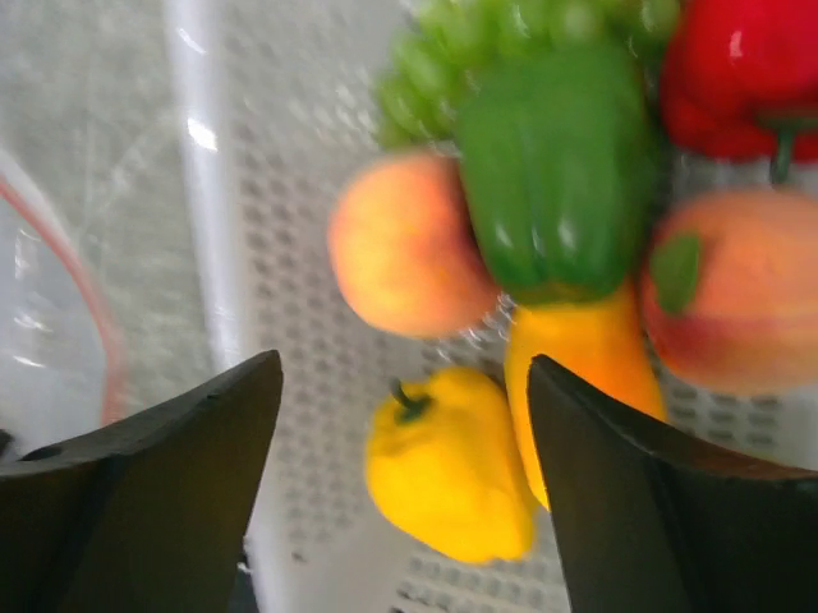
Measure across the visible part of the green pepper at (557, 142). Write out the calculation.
True size ≈ 8.5 cm
Edge pixels: (536, 56), (596, 299)
Apparent size = √((596 - 536)² + (299 - 56)²) = 250 px
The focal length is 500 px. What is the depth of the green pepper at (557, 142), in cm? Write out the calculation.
Depth = focal length × true size / apparent size = 500 × 8.5 / 250 = 17.0 cm
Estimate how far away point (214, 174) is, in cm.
18.3
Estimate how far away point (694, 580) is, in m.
0.064
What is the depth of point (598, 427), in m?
0.091
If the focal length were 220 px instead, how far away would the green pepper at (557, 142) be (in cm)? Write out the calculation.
Depth = focal length × true size / apparent size = 220 × 8.5 / 250 = 7.5 cm
